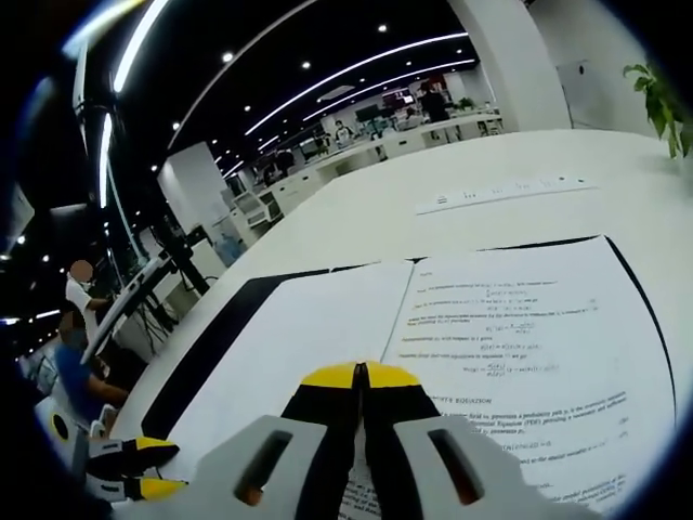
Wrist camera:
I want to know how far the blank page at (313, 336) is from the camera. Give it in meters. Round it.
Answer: around 0.18 meters
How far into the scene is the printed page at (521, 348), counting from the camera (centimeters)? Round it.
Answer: around 9 centimeters
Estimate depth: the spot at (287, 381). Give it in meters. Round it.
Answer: around 0.15 meters
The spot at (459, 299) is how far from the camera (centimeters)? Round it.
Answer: around 14 centimeters
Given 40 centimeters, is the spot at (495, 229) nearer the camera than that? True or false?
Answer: true
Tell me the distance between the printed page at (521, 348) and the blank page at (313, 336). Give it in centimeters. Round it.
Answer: around 15 centimeters
